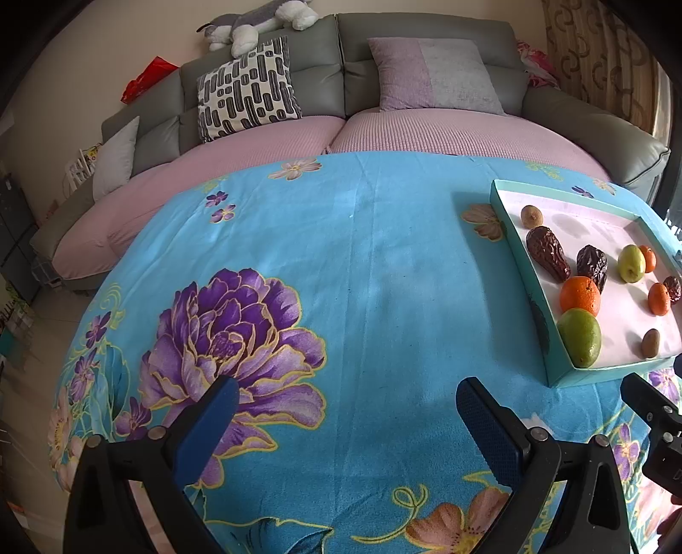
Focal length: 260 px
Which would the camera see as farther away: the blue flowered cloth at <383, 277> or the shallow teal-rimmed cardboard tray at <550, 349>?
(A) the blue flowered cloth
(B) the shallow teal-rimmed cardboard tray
(A) the blue flowered cloth
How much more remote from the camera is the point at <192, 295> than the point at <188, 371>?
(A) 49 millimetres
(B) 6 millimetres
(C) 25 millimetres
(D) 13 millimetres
(A) 49 millimetres
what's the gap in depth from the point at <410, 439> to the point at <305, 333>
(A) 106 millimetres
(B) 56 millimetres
(B) 56 millimetres
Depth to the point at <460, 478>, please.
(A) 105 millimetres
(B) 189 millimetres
(A) 105 millimetres
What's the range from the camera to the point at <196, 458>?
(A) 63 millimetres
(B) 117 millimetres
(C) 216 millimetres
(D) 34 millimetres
(A) 63 millimetres
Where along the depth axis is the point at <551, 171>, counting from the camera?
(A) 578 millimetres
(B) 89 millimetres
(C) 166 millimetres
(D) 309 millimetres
(D) 309 millimetres
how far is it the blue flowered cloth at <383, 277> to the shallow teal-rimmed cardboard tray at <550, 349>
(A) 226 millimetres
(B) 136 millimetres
(B) 136 millimetres
